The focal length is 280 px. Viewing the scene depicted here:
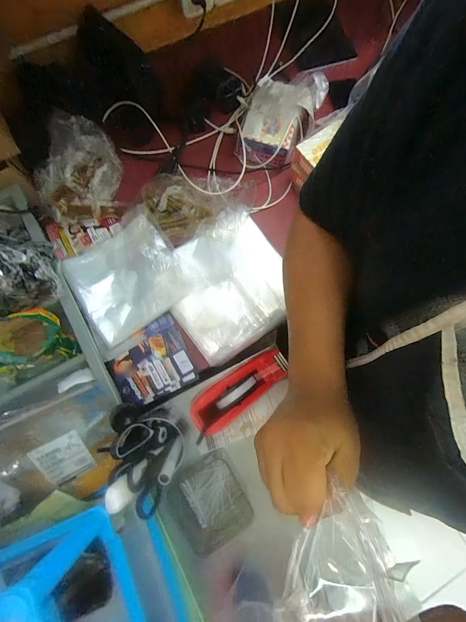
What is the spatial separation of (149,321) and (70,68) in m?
0.623

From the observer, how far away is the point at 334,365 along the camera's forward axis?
262mm

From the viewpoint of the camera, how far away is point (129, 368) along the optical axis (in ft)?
1.759

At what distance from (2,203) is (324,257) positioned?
0.593 metres

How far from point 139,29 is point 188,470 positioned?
3.211ft

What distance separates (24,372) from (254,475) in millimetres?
439

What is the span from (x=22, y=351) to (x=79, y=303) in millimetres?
125

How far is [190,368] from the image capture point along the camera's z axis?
54.7cm

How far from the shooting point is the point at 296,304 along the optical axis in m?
0.309

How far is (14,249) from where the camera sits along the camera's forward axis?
1.352 ft

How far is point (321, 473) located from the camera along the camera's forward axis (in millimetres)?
186

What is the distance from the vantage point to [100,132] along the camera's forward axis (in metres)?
0.567

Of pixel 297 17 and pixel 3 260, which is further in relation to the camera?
pixel 297 17

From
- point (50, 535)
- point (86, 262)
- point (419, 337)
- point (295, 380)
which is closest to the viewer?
point (419, 337)

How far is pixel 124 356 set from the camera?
0.544 meters

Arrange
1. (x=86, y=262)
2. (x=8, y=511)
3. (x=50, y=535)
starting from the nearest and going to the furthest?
(x=50, y=535), (x=8, y=511), (x=86, y=262)

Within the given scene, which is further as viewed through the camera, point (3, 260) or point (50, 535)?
point (3, 260)

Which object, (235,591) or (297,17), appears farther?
(297,17)

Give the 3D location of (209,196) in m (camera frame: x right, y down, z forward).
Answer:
(-0.051, -0.250, 0.611)

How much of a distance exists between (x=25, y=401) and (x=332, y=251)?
506 millimetres

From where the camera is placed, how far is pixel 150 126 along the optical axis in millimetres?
632

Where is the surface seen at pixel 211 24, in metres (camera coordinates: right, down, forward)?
(-0.055, -0.735, 0.716)

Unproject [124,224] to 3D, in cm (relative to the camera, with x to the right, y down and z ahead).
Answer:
(-22.8, -18.4, 59.0)
